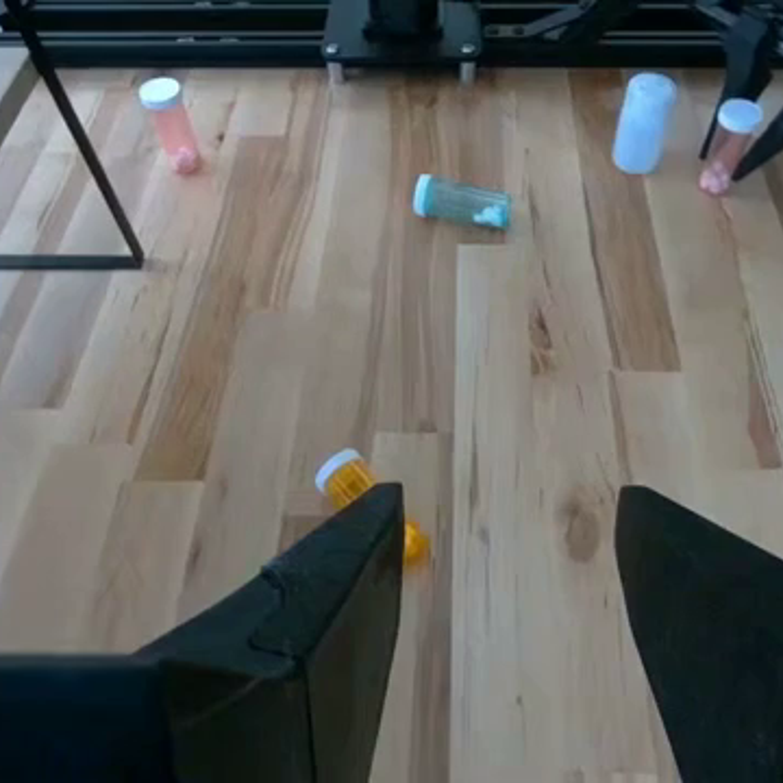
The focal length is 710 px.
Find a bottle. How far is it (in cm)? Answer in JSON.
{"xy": [162, 94], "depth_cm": 45.6}
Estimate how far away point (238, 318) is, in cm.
42.8
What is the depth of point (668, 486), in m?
0.365
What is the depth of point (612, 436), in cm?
38.1
